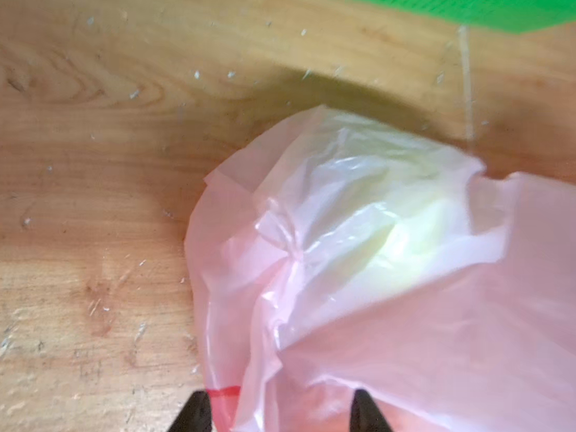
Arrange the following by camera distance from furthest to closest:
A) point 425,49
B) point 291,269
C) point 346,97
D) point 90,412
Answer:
point 425,49
point 346,97
point 90,412
point 291,269

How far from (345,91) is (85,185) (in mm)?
154

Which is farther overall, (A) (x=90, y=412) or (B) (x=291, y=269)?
(A) (x=90, y=412)

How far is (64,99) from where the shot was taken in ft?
0.528

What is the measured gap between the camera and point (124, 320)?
171 mm

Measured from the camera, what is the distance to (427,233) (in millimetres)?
152

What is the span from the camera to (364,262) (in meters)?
0.147

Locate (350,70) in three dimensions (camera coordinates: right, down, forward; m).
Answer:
(0.039, -0.085, 0.219)

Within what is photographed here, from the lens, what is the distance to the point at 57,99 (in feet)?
0.525

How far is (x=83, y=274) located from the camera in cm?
16.4

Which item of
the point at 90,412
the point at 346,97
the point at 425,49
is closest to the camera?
the point at 90,412

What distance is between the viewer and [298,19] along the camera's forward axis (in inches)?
8.08

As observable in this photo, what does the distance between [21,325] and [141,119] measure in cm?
10.4

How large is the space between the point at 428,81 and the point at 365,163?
12.9 cm

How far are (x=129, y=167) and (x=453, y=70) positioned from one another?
8.77 inches

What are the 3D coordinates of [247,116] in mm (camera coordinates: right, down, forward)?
(-23, -52, 194)

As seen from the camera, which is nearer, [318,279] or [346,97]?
[318,279]

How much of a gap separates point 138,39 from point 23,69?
5.3cm

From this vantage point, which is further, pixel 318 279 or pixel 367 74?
pixel 367 74

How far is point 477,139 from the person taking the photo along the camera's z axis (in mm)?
258

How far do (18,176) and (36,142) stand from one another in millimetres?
17

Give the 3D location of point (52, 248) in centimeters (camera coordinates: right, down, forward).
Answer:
(-10.9, 1.4, 15.9)

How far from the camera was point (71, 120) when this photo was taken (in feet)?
0.531
